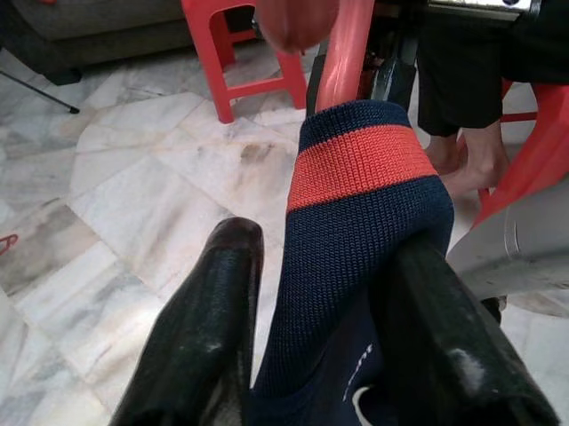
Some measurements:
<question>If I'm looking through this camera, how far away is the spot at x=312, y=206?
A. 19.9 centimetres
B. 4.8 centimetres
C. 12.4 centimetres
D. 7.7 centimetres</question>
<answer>D</answer>
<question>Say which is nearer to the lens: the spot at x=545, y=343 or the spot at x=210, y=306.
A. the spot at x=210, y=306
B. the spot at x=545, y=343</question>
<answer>A</answer>
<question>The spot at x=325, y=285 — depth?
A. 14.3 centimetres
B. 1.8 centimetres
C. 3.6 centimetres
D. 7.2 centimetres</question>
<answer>D</answer>
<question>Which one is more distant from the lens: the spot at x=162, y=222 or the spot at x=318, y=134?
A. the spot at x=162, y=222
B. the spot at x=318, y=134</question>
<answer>A</answer>
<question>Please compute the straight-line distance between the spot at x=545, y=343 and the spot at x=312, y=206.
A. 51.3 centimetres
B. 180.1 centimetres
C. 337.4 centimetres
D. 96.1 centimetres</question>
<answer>D</answer>
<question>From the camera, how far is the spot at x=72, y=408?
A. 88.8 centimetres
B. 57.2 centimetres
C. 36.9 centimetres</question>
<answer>A</answer>
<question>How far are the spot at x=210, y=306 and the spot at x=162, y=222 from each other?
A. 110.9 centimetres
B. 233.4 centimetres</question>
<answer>A</answer>
